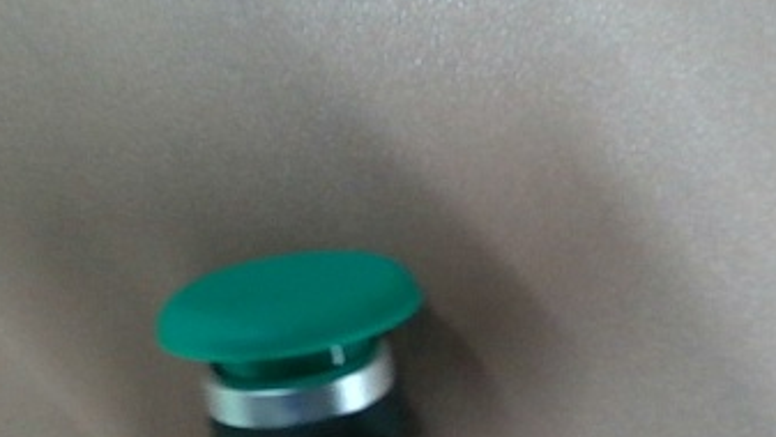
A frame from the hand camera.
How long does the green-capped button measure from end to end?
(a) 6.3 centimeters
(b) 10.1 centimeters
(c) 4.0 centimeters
(c) 4.0 centimeters

